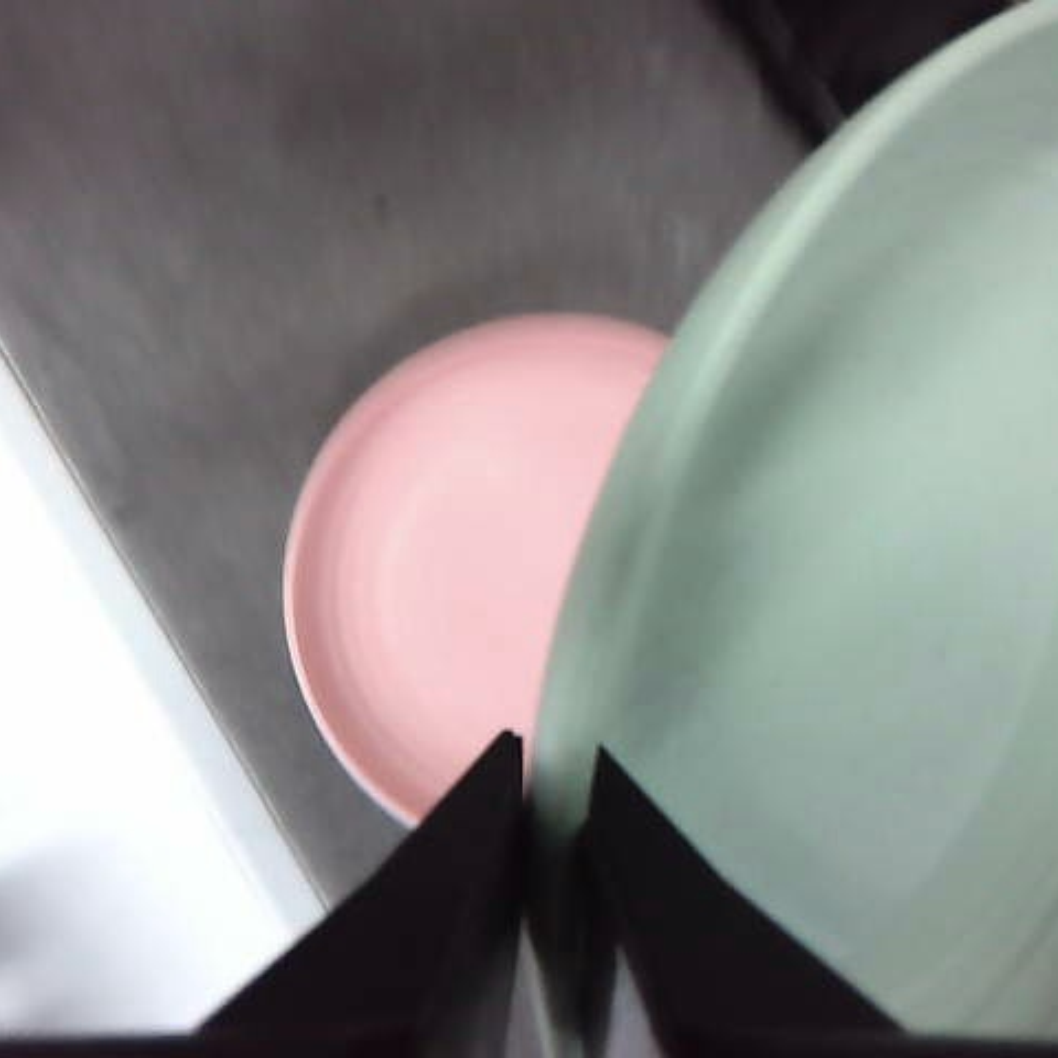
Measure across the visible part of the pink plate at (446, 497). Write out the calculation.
True span ≈ 17.9 cm
Edge pixels: (358, 779), (516, 318)
Span in pixels = √((516 − 358)² + (779 − 318)²) = 487 px
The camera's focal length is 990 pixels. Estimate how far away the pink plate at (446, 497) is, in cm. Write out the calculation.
Depth = focal length × true span ÷ span in pixels = 990 × 17.9 ÷ 487 = 36.4 cm
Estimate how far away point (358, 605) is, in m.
0.365
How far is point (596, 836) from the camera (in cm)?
9.4
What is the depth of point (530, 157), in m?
0.412
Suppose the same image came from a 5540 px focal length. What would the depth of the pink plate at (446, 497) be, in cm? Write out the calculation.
Depth = focal length × true span ÷ span in pixels = 5540 × 17.9 ÷ 487 = 203.6 cm
